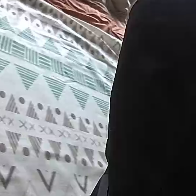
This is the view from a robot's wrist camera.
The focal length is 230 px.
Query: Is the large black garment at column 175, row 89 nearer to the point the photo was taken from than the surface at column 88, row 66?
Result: yes
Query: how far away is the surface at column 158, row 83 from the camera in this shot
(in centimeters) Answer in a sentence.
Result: Relative to the camera, the surface at column 158, row 83 sits at a depth of 9.1 centimeters.
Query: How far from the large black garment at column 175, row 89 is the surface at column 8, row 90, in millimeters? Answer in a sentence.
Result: The distance separating the surface at column 8, row 90 and the large black garment at column 175, row 89 is roughly 397 millimeters.
